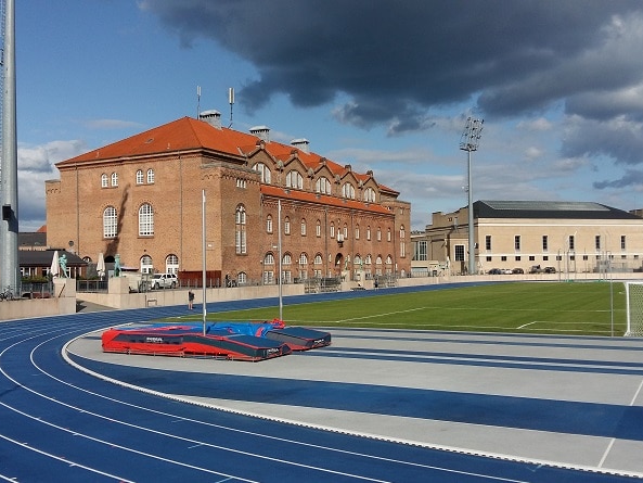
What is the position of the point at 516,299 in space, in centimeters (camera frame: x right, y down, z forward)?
(1618, 477, 5875)

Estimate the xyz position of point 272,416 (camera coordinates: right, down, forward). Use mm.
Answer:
(-1095, 3909, 15784)

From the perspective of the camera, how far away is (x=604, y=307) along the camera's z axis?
1848 inches

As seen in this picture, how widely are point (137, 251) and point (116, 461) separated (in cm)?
6111

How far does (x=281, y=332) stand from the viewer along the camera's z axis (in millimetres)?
28106

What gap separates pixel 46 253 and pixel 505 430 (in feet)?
190

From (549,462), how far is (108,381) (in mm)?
13397

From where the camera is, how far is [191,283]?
63.1 m

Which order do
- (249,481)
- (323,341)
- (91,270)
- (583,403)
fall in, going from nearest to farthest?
(249,481), (583,403), (323,341), (91,270)

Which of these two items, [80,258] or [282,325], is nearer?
[282,325]

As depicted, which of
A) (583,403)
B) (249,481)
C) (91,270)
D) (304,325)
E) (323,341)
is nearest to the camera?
(249,481)

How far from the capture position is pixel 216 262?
6744 centimetres

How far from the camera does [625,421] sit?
15.0 m

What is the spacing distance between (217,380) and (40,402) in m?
5.14

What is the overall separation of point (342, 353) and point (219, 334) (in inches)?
196

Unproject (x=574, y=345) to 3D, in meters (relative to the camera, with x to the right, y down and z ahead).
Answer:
(9.96, 4.11, 27.96)

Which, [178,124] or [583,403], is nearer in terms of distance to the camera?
[583,403]

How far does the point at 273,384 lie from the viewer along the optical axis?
19953 millimetres

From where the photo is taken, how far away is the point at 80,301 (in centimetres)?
5354

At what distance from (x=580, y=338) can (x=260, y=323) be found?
45.1 feet

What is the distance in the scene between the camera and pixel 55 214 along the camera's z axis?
251ft

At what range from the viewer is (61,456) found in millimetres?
12611

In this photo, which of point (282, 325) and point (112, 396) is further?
point (282, 325)
